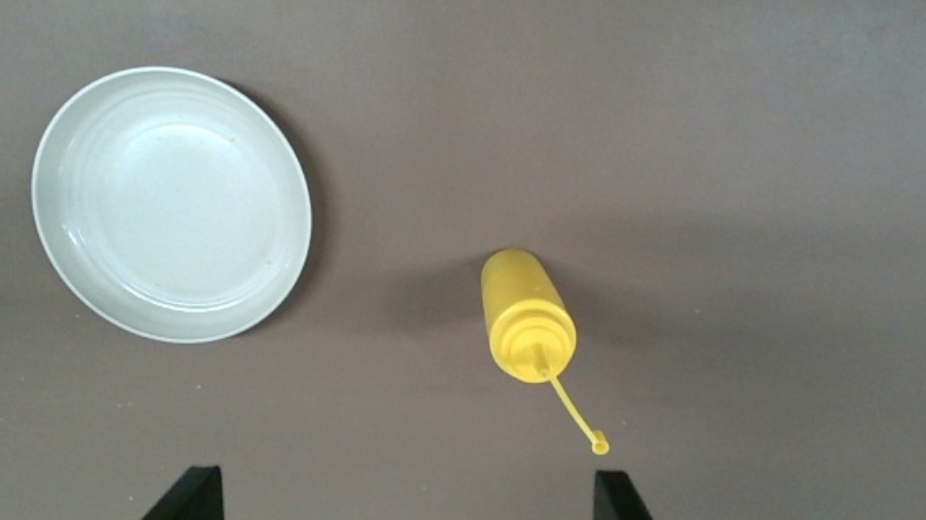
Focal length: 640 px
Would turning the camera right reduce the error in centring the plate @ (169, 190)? No.
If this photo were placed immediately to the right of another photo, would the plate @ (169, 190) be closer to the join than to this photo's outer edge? Yes.
